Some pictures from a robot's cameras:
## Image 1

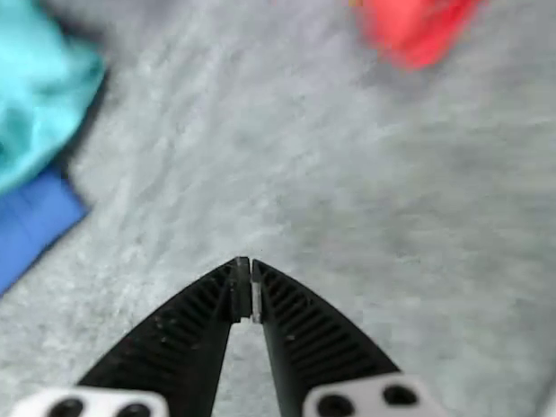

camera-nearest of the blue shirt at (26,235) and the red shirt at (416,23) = the red shirt
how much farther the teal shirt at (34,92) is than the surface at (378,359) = 40 millimeters
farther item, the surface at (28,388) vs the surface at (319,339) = the surface at (28,388)
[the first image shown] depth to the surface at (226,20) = 129 millimeters
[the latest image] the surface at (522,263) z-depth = 153 millimeters
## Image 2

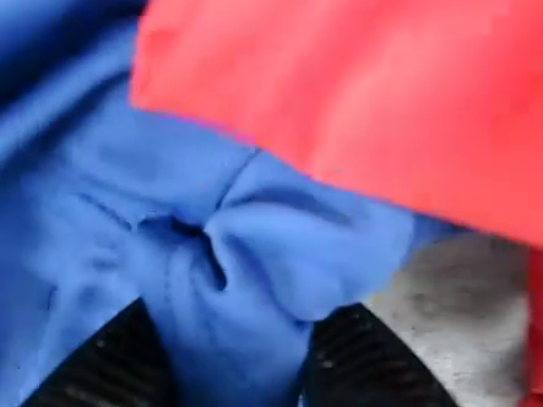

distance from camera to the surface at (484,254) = 126 millimeters
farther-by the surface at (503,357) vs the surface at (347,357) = 45 millimeters
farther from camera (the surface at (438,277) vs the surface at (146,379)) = the surface at (438,277)
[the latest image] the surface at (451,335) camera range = 138 millimeters
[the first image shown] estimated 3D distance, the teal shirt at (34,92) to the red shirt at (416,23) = 117 millimeters
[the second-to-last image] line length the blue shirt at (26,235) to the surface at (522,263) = 177 millimeters
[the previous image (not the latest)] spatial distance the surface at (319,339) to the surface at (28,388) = 135 millimeters
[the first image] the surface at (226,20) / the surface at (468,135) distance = 89 millimeters
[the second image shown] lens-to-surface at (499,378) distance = 146 millimeters
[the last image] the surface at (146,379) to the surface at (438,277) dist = 71 millimeters
